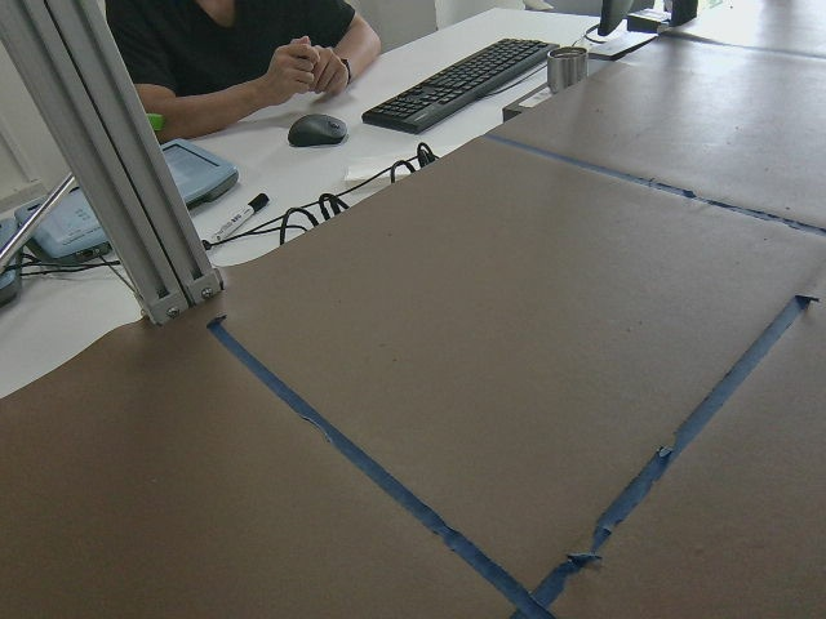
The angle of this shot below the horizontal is 38 deg.
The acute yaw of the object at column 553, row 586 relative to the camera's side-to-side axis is 42 deg.
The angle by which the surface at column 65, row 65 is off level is 86 deg.
